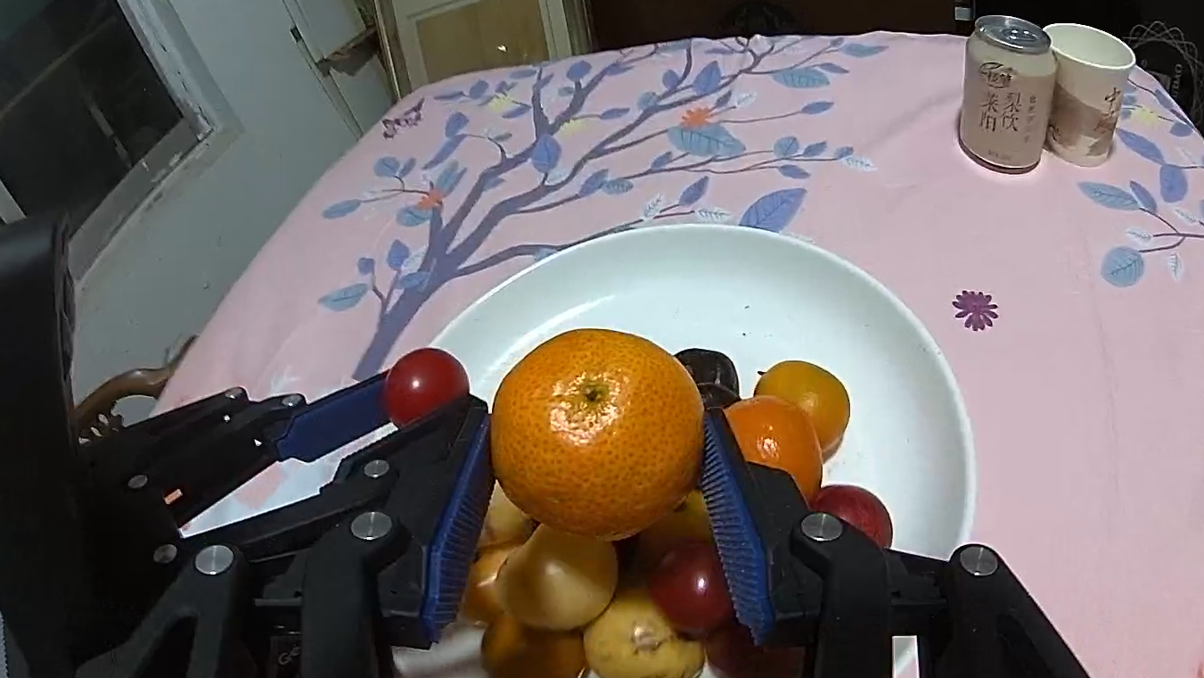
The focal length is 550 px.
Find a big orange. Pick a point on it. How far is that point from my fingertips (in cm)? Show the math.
Where the fingertips would meet: at (603, 435), depth ≈ 12.9 cm
Big orange: at (596, 443), depth ≈ 10.1 cm
Forward = object depth - fingertip depth = 10.1 - 12.9 = -2.8 cm
Right of the fingertips ≈ -0.2 cm
Down from the fingertips ≈ -0.6 cm
Total distance = √(forward² + right² + down²) = √((-2.8)² + (-0.2)² + (-0.6)²) = 2.9 cm
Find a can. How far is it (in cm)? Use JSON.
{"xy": [1003, 95], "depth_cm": 25.5}
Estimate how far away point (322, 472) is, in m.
0.283
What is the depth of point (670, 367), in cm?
11.5
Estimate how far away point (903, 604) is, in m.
0.063
